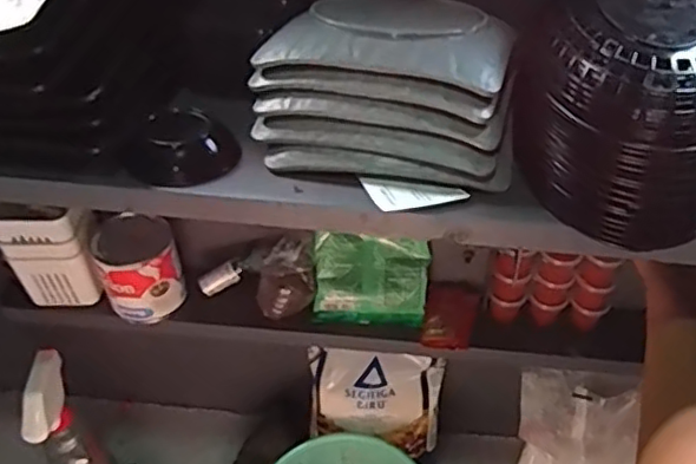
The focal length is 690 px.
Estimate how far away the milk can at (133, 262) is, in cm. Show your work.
Opposite edges: (140, 214), (140, 324)
Physical size ~ 10.6 cm
Apparent size = 324 - 214 = 110 px
Depth = focal length * physical size / apparent size = 690 * 10.6 / 110 = 66.5 cm
